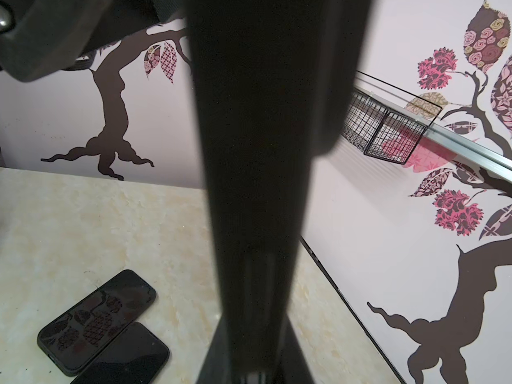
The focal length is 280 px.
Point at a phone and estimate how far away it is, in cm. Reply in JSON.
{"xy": [77, 336], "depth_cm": 36.3}
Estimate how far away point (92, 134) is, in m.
0.68
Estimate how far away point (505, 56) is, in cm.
51.2
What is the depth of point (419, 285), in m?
0.58
